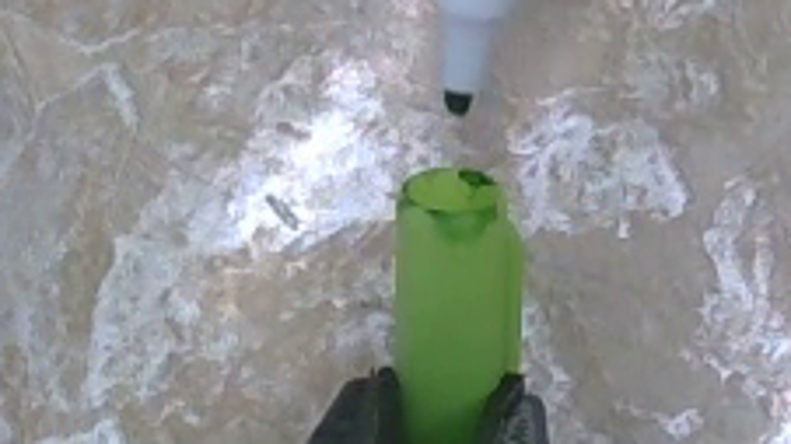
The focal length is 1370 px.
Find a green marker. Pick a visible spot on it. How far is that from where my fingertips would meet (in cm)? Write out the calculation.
Where the fingertips would meet: pixel (440, 432), depth: about 14.8 cm
Green marker: pixel (460, 319), depth: about 13.6 cm
Forward = object depth - fingertip depth = 13.6 - 14.8 = -1.2 cm
Right of the fingertips: about 0.3 cm
Down from the fingertips: about -1.3 cm
Straight-line distance = sqrt(forward^2 + right^2 + down^2) = sqrt((-1.2)^2 + 0.3^2 + (-1.3)^2) = 1.8 cm
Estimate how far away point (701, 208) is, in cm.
16.4
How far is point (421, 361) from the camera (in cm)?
13.8
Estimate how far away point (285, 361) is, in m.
0.158
